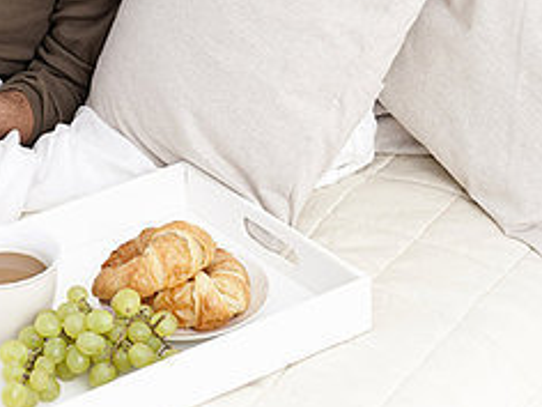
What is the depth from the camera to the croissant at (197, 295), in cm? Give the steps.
Edge pixels: (176, 323), (247, 271)
Physical span parallel to the image plane ≈ 8.1 cm
Span in pixels = √((247 − 176)² + (323 − 271)²) = 88 px
Focal length ≈ 1400 px
Depth = focal length × physical span ÷ span in pixels = 1400 × 8.1 ÷ 88 = 128.9 cm
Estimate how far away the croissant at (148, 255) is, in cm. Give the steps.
Edge pixels: (96, 297), (206, 231)
Physical span parallel to the image plane ≈ 12.2 cm
Span in pixels = √((206 − 96)² + (297 − 231)²) = 128 px
Depth = focal length × physical span ÷ span in pixels = 1400 × 12.2 ÷ 128 = 133.4 cm
